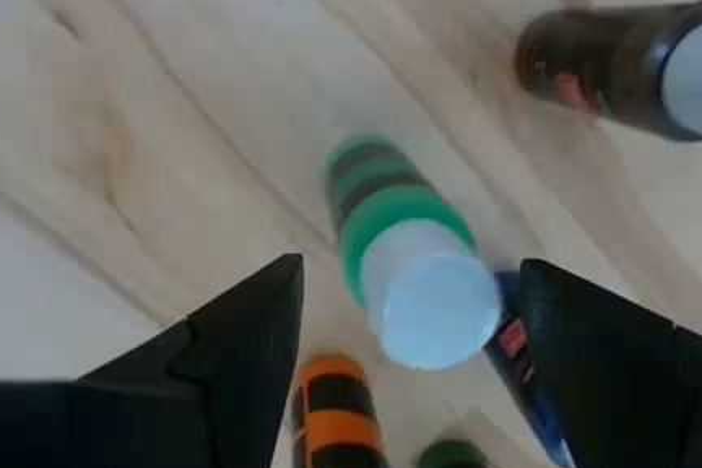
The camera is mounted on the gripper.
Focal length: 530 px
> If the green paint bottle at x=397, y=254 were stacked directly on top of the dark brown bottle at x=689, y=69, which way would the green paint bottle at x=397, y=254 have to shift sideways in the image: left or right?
Right
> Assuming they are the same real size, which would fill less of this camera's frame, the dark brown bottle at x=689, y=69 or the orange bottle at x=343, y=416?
The orange bottle
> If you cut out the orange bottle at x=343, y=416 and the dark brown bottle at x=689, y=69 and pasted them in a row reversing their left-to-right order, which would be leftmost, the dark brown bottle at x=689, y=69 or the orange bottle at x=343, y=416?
The dark brown bottle
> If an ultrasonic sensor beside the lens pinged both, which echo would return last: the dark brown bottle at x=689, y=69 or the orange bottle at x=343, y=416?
The orange bottle
